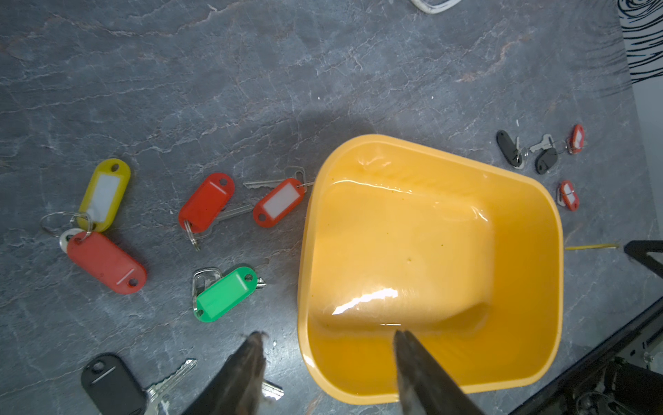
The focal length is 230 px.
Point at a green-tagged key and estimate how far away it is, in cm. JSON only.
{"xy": [219, 291], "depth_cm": 17.6}
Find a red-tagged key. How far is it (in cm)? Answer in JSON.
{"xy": [284, 197], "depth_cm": 19.9}
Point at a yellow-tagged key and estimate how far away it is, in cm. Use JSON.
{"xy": [111, 175], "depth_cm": 15.8}
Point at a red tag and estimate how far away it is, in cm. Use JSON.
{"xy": [95, 254], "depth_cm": 15.0}
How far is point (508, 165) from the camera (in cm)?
30.3
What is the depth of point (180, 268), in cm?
17.3
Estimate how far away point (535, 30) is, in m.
0.340
